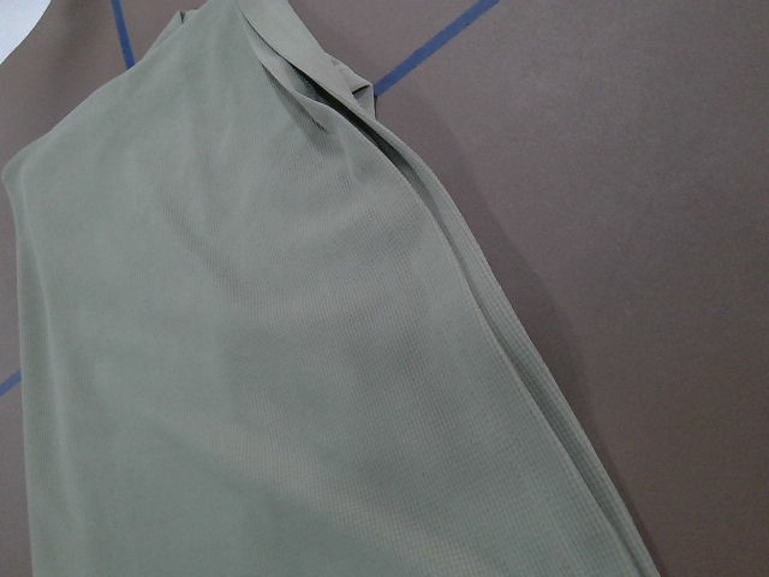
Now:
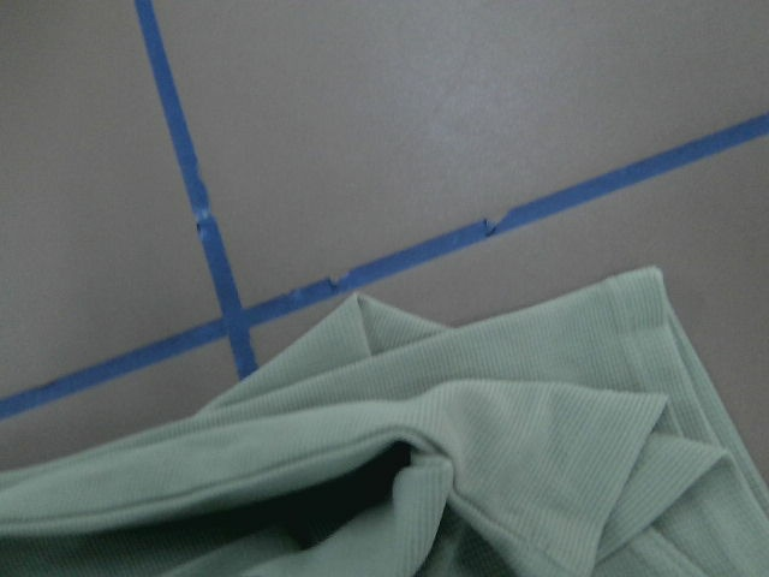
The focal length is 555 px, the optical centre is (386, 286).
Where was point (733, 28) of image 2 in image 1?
out of view
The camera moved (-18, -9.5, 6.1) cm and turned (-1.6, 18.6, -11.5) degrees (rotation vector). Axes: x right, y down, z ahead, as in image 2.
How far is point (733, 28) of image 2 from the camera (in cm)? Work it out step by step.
Match in image 1: out of view, so can't triangulate
Depth: about 27.5 cm
